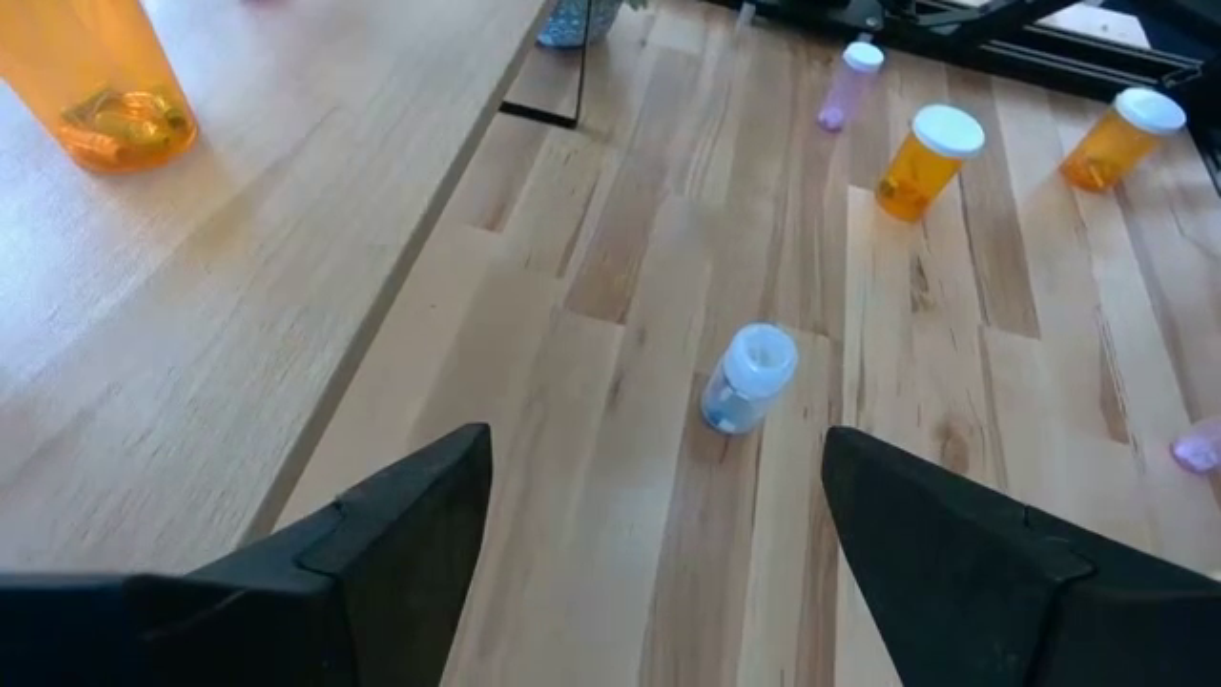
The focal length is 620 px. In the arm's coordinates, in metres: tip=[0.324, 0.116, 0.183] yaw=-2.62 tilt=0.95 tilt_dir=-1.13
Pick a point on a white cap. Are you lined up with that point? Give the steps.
White cap: at (947, 130)
Going straight down, the gripper lands at: (587, 645)
Error right in the picture ≈ 0.224 m
Error up in the picture ≈ 0.300 m
Picture right, in the arm's axes = (cos(yaw), sin(yaw)) = (cos(-2.62), sin(-2.62)) = (-0.867, -0.498)
Picture up, in the arm's axes = (-sin(yaw), cos(yaw)) = (0.498, -0.867)
Move = error right · picture right + error up · picture up = 0.224 · (-0.867, -0.498) + 0.300 · (0.498, -0.867) = (-0.045, -0.372) m
New position = tip + move = (0.324, 0.116) + (-0.045, -0.372) = (0.279, -0.256) m
Distance to move = √((-0.045)² + (-0.372)²) = 0.375 m
Lined up (within 0.02 m)? 0.375 ≥ 0.02, so no
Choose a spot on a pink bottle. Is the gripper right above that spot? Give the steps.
Pink bottle: at (863, 60)
Going straight down, the gripper lands at: (587, 645)
Error right in the picture ≈ 0.186 m
Error up in the picture ≈ 0.378 m
Picture right, in the arm's axes = (cos(yaw), sin(yaw)) = (cos(-2.62), sin(-2.62)) = (-0.867, -0.498)
Picture up, in the arm's axes = (-sin(yaw), cos(yaw)) = (0.498, -0.867)
Move = error right · picture right + error up · picture up = 0.186 · (-0.867, -0.498) + 0.378 · (0.498, -0.867) = (0.027, -0.420) m
New position = tip + move = (0.324, 0.116) + (0.027, -0.420) = (0.351, -0.304) m
Distance to move = √(0.027² + (-0.420)²) = 0.421 m
Lined up (within 0.02 m)? 0.421 ≥ 0.02, so no
